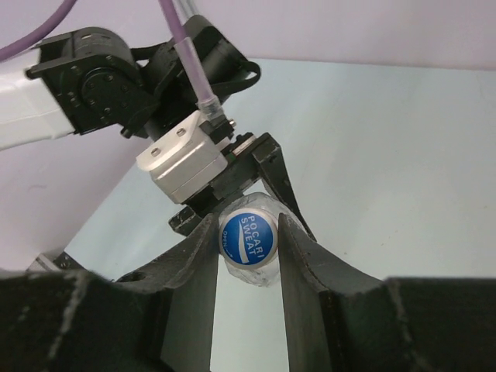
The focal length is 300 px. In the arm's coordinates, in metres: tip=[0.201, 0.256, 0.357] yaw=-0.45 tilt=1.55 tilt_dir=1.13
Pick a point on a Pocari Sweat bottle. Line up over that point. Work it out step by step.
Pocari Sweat bottle: pixel (249, 222)
Going straight down, the gripper lands at: (336, 341)
Gap right in the picture ~ 0.007 m, after correcting for the viewing angle (in raw pixels, the point is left of the landing spot)
Gap up in the picture ~ -0.012 m, after correcting for the viewing angle (in raw pixels, the point is above the landing spot)
Picture right, in the arm's axes = (cos(yaw), sin(yaw)) = (cos(-0.45), sin(-0.45)) = (0.900, -0.435)
Picture up, in the arm's axes = (-sin(yaw), cos(yaw)) = (0.435, 0.900)
Move = gap right * picture right + gap up * picture up = 0.007 * (0.900, -0.435) + (-0.012) * (0.435, 0.900) = (0.001, -0.014) m
New position = tip + move = (0.201, 0.256) + (0.001, -0.014) = (0.202, 0.242) m
Distance to move = sqrt(0.001**2 + (-0.014)**2) = 0.014 m
Lined up before moving (within 0.02 m)? 0.014 < 0.02, so yes
